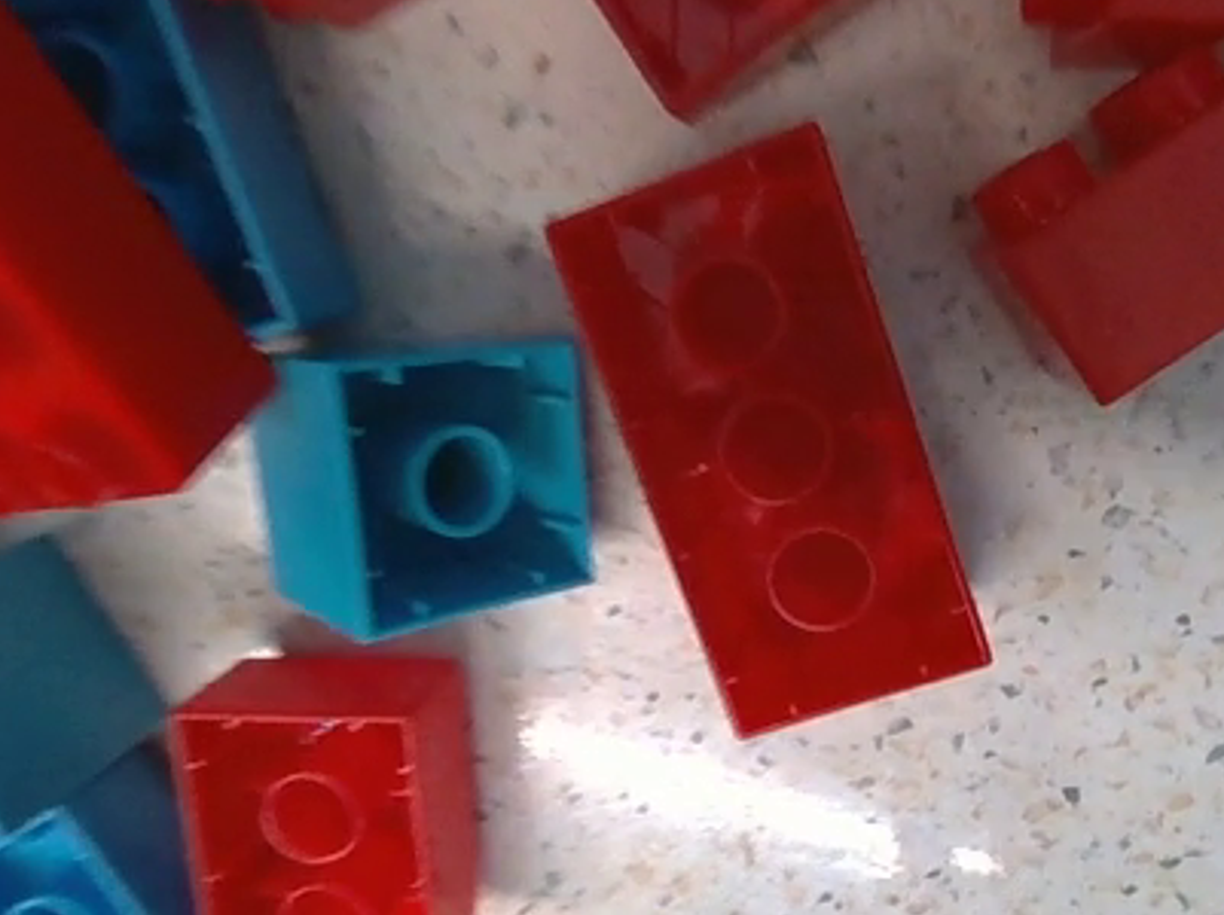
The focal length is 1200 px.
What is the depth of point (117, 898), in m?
0.156
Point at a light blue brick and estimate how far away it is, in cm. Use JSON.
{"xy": [419, 480], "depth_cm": 13.8}
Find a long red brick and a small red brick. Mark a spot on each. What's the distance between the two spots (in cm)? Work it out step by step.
Long red brick: at (767, 434), depth ~ 13.5 cm
Small red brick: at (325, 846), depth ~ 15.2 cm
Difference in the image plane ~ 7.6 cm
Depth difference = 15.2 - 13.5 = 1.7 cm
Total distance = sqrt(difference in the image plane**2 + depth difference**2) = sqrt(7.6**2 + 1.7**2) = 7.8 cm
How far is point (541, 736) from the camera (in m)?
0.170
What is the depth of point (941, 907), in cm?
17.2
